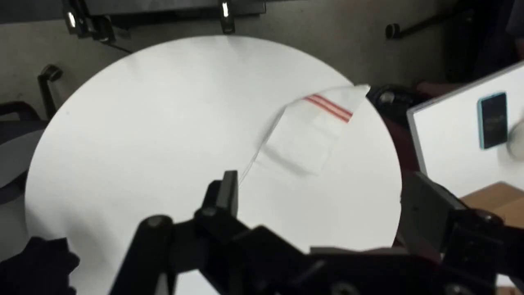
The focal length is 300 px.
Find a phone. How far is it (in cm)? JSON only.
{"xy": [492, 119], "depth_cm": 73.0}
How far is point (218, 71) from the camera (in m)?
0.618
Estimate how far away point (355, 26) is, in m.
1.343
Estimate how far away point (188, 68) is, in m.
0.610
